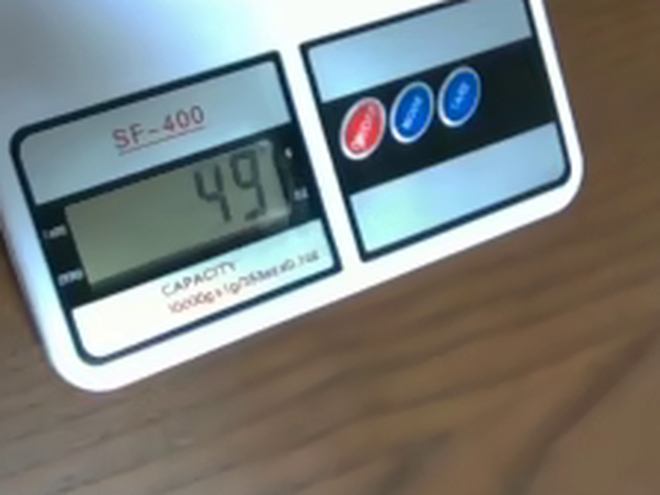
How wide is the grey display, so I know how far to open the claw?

19 mm

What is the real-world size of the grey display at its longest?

51 mm

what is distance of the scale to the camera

225 mm

